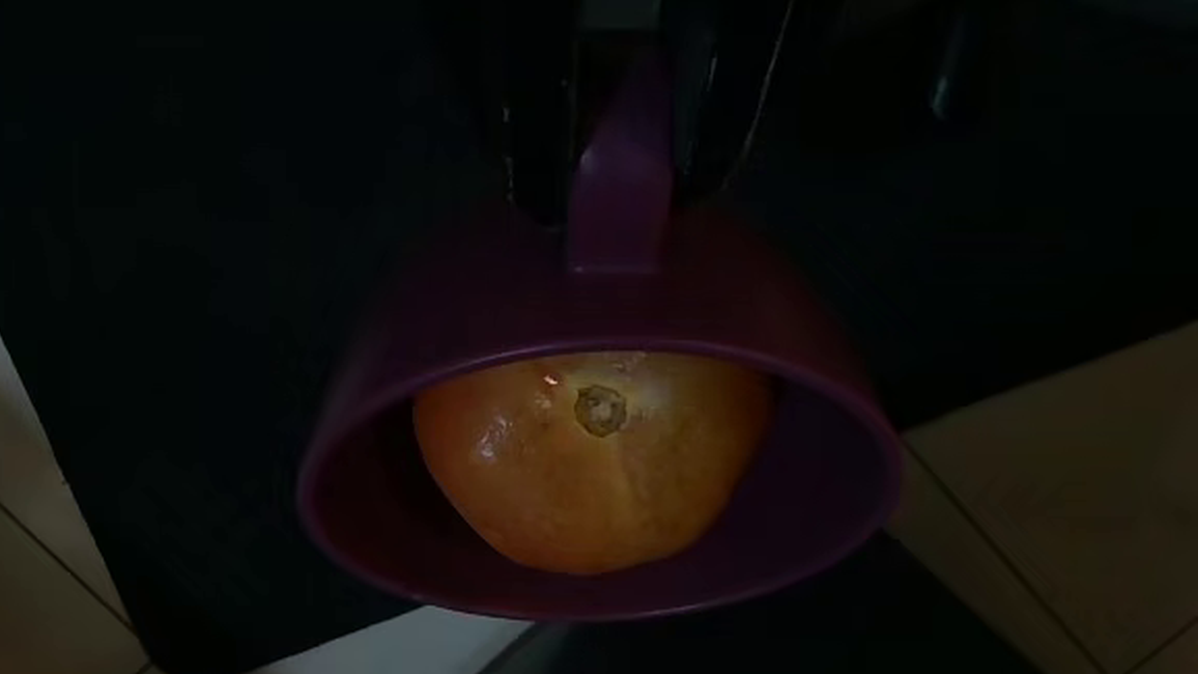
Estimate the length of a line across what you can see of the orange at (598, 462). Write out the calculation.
Real size ≈ 5.7 cm
Edges: (432, 475), (758, 450)
Apparent size = √((758 - 432)² + (475 - 450)²) = 327 px
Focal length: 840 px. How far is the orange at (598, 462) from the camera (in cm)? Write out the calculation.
Depth = focal length · real size / apparent size = 840 · 5.7 / 327 = 14.6 cm
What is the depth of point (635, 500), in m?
0.138
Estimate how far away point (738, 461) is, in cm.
14.4
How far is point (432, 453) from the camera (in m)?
0.142
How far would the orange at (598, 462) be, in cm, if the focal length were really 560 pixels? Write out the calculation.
Depth = focal length · real size / apparent size = 560 · 5.7 / 327 = 9.8 cm
